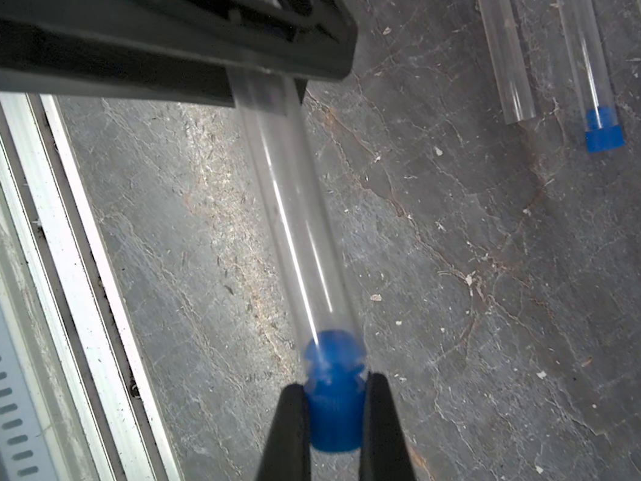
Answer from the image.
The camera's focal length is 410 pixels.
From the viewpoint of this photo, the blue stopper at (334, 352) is 8.7 cm away.
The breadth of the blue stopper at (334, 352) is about 1.2 cm.
